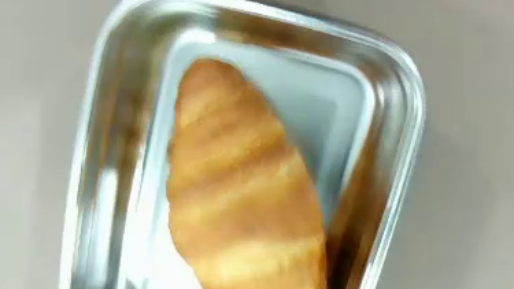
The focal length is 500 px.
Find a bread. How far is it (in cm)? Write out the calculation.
Position in the image: (247, 229)
Edge pixels: (171, 208), (317, 200)
Apparent size = sqrt((317 - 171)**2 + (208 - 200)**2) = 146 px
Actual size ~ 6.2 cm
Distance from the camera = focal length * actual size / apparent size = 500 * 6.2 / 146 = 21.2 cm
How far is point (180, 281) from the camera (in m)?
0.254
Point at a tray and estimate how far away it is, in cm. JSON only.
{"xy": [344, 89], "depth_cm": 22.6}
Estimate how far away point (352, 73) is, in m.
0.224
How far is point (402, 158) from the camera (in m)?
0.186
